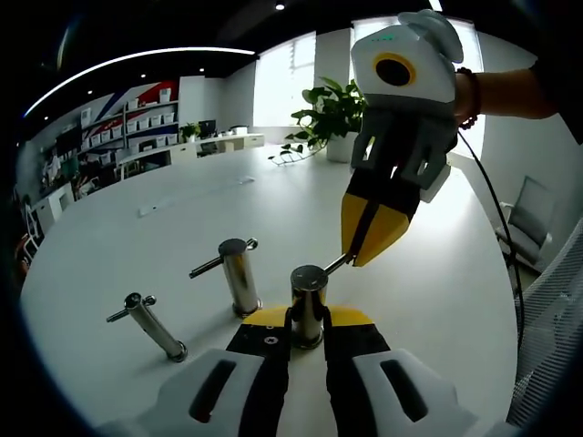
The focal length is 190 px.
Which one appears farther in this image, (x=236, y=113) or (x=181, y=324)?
(x=236, y=113)

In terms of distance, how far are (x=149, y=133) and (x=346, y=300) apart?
5403mm

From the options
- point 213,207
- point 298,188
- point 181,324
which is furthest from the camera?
point 298,188

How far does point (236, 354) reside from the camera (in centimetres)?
5.6

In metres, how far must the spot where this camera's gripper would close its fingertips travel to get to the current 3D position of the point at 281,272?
0.08

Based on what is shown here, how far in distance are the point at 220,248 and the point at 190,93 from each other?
5.79 meters

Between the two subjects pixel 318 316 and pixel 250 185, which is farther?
pixel 250 185

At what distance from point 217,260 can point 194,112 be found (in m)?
5.66

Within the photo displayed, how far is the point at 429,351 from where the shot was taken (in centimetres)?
10.3

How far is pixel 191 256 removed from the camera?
0.660 feet

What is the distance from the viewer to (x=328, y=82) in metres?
0.61

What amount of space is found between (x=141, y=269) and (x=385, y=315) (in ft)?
0.88

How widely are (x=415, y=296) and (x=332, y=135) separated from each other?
2.111 feet

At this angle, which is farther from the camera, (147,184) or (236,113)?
(236,113)

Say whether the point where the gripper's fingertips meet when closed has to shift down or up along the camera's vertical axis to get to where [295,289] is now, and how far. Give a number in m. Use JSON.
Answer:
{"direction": "up", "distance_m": 0.023}

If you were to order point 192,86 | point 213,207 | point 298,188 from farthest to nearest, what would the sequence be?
1. point 192,86
2. point 298,188
3. point 213,207

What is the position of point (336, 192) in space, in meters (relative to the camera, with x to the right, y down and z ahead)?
(0.073, -0.064, 0.411)

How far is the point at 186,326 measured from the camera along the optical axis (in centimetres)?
12.1

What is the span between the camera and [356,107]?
61.5 cm

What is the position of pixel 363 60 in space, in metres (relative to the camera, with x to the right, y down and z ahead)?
(0.039, -0.104, 0.088)

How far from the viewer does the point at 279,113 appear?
3.33 m

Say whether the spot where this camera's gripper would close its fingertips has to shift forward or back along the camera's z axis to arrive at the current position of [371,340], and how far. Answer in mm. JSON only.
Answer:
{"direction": "back", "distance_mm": 48}

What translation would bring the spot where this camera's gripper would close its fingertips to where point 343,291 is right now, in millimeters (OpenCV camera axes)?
(35, 7, 54)

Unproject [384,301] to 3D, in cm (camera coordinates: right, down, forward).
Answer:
(7.5, 7.4, 15.6)

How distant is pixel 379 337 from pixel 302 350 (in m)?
0.07

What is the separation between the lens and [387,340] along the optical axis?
120 mm

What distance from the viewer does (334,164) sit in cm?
69.2
